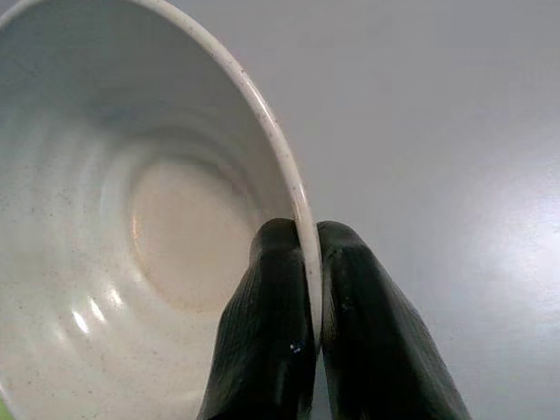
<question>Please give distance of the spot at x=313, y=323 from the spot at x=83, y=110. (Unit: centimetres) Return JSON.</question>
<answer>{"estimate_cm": 12.1}</answer>
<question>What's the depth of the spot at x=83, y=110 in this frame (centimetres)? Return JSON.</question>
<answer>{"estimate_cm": 14.0}</answer>
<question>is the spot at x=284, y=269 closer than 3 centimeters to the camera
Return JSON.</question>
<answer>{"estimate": false}</answer>
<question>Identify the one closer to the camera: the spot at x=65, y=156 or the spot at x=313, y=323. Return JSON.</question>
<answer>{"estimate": "spot at x=313, y=323"}</answer>
